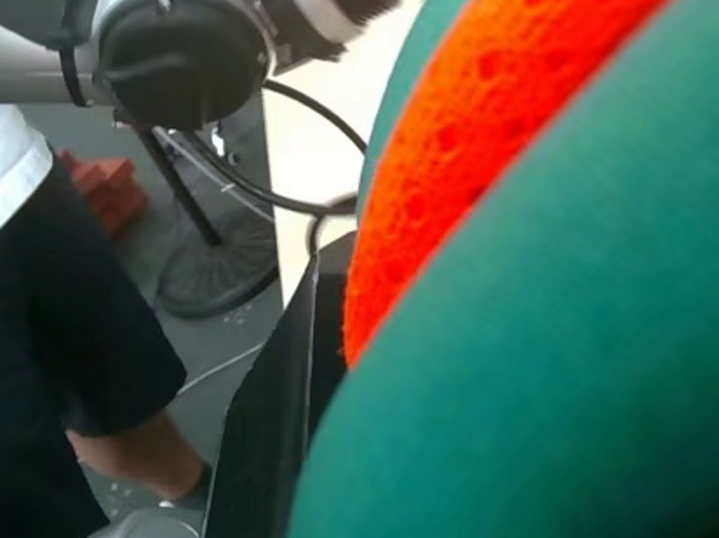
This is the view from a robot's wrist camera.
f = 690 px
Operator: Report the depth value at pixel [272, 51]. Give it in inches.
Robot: approx. 10.2 inches
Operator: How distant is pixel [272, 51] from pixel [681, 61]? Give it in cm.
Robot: approx. 22.8 centimeters
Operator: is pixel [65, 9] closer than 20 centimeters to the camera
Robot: no
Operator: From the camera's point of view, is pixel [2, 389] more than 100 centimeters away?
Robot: no
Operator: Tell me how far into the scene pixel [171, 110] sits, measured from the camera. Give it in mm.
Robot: approx. 259 millimeters
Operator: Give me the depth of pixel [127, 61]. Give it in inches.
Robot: approx. 9.6 inches
